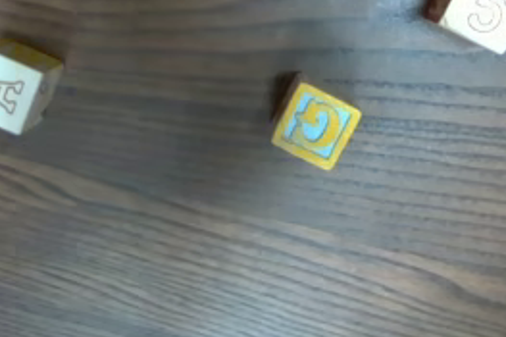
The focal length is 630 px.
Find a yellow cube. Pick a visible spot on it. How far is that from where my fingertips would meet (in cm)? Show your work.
Where the fingertips would meet: at (258, 300), depth: about 9.5 cm
Yellow cube: at (320, 118), depth: about 26.5 cm
Forward = object depth - fingertip depth = 26.5 - 9.5 = 17.0 cm
Right of the fingertips: about 2.5 cm
Down from the fingertips: about -1.7 cm
Distance = sqrt(forward^2 + right^2 + down^2) = sqrt(17.0^2 + 2.5^2 + (-1.7)^2) = 17.3 cm
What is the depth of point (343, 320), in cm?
31.4
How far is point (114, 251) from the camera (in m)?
0.310
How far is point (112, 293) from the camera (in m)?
0.314
